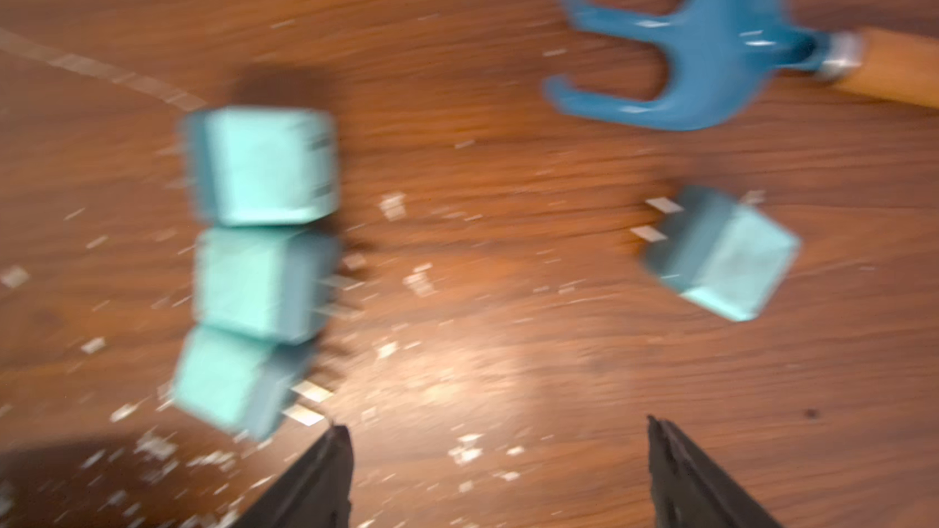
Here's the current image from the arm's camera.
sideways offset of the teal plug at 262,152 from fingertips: left: 8.7cm
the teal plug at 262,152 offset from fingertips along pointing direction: 8.0cm
